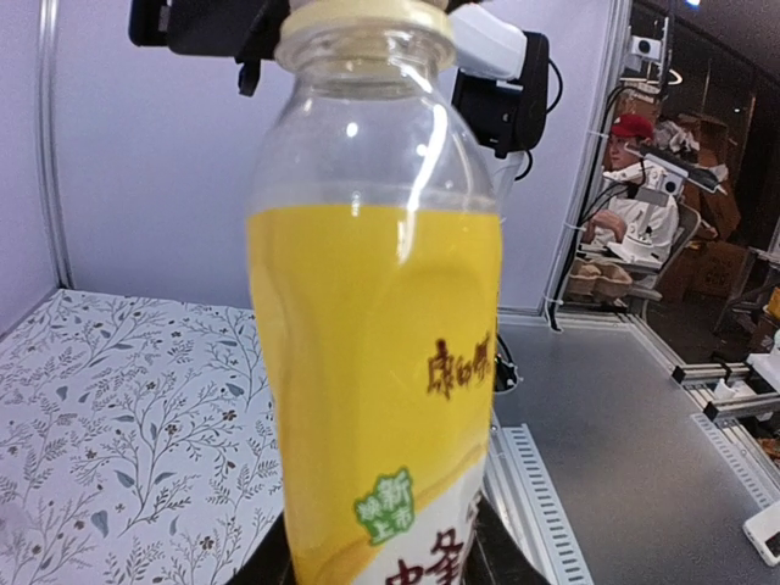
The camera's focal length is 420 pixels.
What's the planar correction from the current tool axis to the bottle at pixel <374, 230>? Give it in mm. 2 millimeters to the left; 73 millimeters up
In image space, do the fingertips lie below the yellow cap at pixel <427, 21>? yes
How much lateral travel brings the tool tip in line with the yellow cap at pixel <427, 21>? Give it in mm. 6 millimeters to the right
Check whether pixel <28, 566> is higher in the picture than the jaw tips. no
